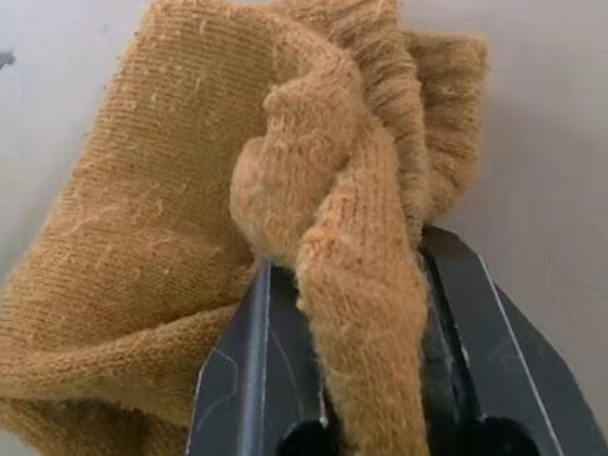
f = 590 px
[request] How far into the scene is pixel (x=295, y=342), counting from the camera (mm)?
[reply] 64 mm.
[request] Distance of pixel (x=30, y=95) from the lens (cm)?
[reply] 13.2 cm.
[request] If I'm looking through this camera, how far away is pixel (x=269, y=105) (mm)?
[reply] 85 mm.
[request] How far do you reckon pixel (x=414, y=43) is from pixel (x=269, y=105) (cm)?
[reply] 2.7 cm.
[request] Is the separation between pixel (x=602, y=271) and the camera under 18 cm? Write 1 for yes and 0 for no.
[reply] 1
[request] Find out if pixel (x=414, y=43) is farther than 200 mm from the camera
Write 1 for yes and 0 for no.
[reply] 0
